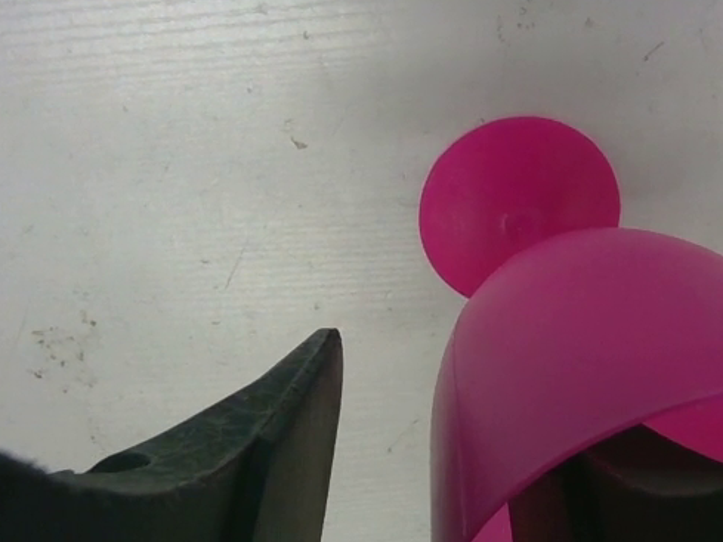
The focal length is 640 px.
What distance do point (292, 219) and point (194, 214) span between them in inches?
1.39

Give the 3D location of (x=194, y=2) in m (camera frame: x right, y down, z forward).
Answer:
(-0.053, -0.087, 0.212)

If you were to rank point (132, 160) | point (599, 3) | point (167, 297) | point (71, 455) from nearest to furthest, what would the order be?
point (599, 3) < point (132, 160) < point (167, 297) < point (71, 455)

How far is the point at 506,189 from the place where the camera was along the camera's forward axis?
22.8cm

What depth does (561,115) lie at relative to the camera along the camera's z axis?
0.22 metres

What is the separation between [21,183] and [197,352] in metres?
0.09

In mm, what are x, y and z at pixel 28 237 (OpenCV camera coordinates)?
(-121, -13, 247)

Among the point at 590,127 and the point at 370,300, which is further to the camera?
the point at 370,300

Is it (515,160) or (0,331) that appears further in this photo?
(0,331)

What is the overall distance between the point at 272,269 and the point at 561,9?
138 millimetres

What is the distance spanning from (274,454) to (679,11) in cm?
20.2

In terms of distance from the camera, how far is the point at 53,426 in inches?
11.04

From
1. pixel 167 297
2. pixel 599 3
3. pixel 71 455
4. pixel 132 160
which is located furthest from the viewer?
pixel 71 455

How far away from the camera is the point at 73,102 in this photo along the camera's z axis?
22.7cm

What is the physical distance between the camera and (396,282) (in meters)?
0.25

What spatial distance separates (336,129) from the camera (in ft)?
0.74

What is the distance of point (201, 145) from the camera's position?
0.23 metres

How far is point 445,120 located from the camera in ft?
0.73

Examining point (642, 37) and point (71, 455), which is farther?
point (71, 455)

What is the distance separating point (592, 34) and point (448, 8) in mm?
50

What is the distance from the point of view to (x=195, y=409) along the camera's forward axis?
275mm

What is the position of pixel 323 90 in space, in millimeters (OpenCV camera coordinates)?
(-13, -62, 221)
